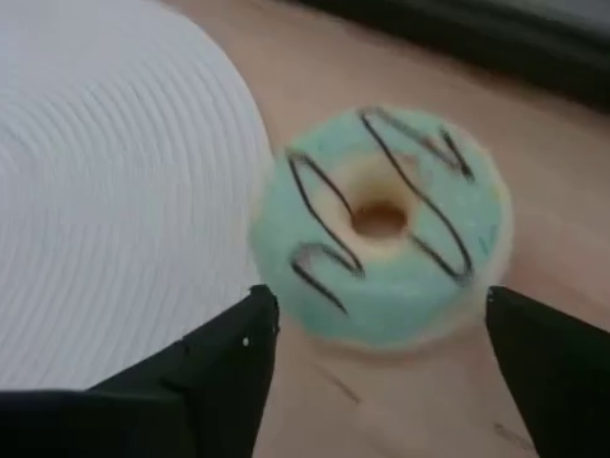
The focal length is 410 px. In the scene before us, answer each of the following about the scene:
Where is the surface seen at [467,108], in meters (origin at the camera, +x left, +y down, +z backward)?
(-0.065, -0.048, -0.158)

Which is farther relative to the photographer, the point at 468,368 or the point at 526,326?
the point at 468,368

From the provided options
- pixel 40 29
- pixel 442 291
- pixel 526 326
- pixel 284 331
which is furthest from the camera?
pixel 40 29

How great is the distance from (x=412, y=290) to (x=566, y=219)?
67mm

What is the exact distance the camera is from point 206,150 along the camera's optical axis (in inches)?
6.74

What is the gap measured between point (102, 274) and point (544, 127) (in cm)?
17.4

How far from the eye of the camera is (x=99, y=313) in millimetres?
150

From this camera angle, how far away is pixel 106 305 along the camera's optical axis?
0.151 m

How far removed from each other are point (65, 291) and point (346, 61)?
14.4cm

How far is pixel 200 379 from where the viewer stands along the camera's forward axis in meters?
0.063

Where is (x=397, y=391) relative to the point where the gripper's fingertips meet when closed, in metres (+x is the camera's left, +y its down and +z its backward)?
(-0.006, 0.030, -0.014)

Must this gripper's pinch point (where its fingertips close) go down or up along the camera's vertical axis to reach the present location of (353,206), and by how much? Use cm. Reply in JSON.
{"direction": "up", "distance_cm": 2.6}

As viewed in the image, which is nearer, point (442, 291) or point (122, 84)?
point (442, 291)

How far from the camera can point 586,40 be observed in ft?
0.465

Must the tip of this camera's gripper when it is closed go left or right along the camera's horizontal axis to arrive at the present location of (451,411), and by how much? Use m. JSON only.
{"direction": "right", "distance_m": 0.021}

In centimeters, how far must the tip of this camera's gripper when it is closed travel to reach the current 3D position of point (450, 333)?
3.3

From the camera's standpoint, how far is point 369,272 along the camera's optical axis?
0.373 feet

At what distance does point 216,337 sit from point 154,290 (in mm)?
81

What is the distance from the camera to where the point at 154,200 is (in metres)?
0.166

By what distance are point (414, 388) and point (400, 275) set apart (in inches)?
1.46

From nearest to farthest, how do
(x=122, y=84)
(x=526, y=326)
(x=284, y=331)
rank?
(x=526, y=326) < (x=284, y=331) < (x=122, y=84)

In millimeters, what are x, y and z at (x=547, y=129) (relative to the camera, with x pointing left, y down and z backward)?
(-92, -38, -148)

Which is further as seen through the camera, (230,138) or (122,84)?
(122,84)

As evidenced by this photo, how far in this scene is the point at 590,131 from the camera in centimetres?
14.4

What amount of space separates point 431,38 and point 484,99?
0.120 feet

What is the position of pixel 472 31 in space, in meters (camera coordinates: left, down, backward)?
(-0.067, -0.080, -0.159)

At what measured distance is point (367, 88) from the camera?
172 mm
